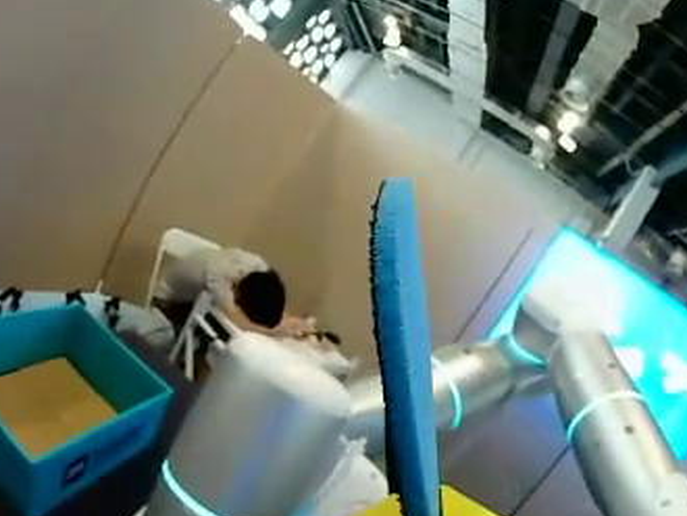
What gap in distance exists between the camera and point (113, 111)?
6.206 feet

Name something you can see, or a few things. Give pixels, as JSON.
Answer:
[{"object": "insole", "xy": [402, 373]}]

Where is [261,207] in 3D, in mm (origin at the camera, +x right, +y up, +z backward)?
(-539, 336, -2828)

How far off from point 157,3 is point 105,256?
1438 mm

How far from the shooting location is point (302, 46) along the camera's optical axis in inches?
294.28

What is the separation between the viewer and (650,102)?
15.623 ft

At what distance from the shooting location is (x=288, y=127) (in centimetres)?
268.0

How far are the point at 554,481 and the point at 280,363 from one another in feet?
7.189

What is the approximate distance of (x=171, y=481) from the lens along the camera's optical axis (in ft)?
0.808

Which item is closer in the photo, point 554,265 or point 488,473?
point 554,265

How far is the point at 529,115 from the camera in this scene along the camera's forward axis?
281.51 inches

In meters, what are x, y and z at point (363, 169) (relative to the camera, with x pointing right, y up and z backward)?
(0.106, 0.527, -2.591)

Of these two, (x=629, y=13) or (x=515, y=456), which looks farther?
(x=629, y=13)

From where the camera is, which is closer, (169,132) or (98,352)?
(98,352)

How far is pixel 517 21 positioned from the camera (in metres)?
5.243

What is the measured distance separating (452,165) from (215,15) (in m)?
1.571

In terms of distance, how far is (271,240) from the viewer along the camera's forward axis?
2759 mm

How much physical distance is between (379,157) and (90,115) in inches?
64.31
